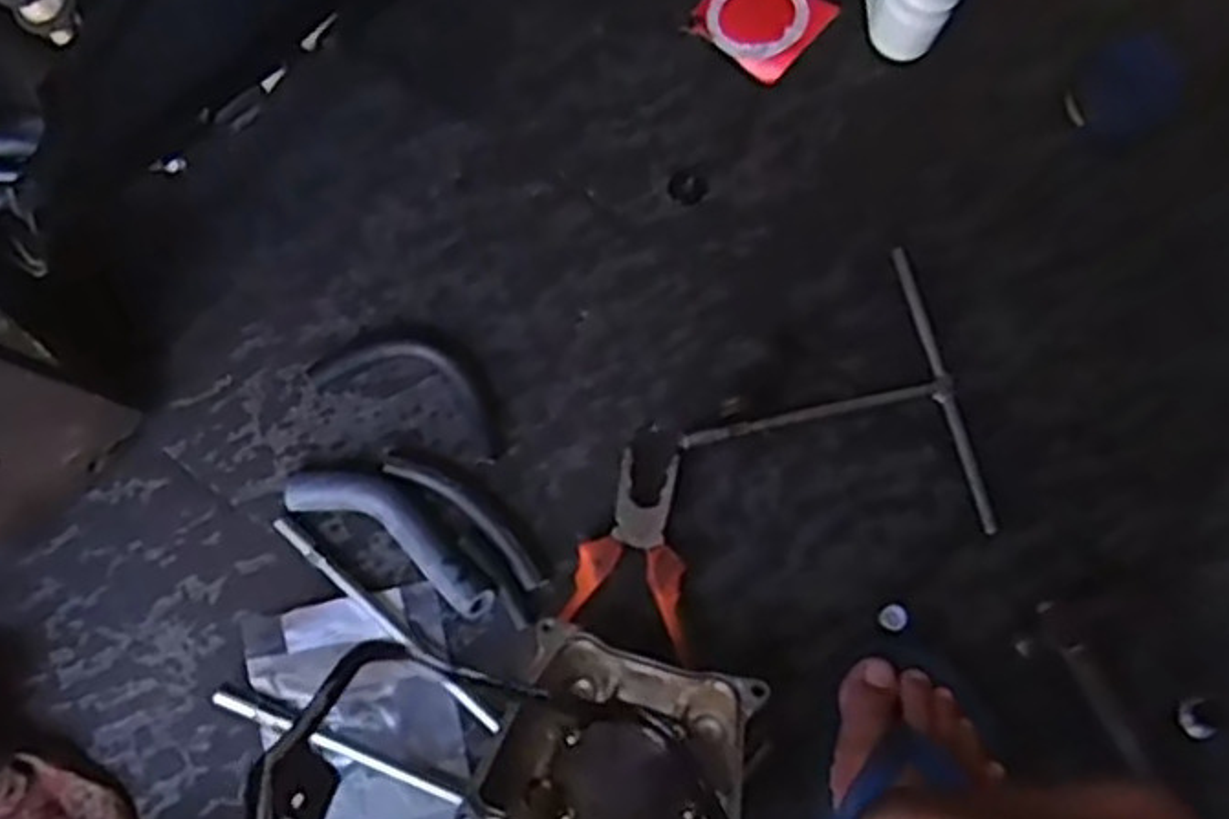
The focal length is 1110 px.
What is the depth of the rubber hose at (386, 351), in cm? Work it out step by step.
Opposite edges: (311, 364), (508, 446)
Actual size ≈ 13.1 cm
Size in the image = √((508 − 311)² + (446 − 364)²) = 213 px
Depth = focal length × actual size ÷ size in the image = 1110 × 13.1 ÷ 213 = 68.3 cm
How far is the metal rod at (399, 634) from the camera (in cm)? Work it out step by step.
Opposite edges: (279, 516), (498, 714)
Actual size ≈ 17.2 cm
Size in the image = √((498 − 279)² + (714 − 516)²) = 295 px
Depth = focal length × actual size ÷ size in the image = 1110 × 17.2 ÷ 295 = 64.7 cm
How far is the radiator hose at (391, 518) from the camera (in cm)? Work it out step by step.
Opposite edges: (288, 476), (495, 601)
Actual size ≈ 14.2 cm
Size in the image = √((495 − 288)² + (601 − 476)²) = 242 px
Depth = focal length × actual size ÷ size in the image = 1110 × 14.2 ÷ 242 = 65.1 cm
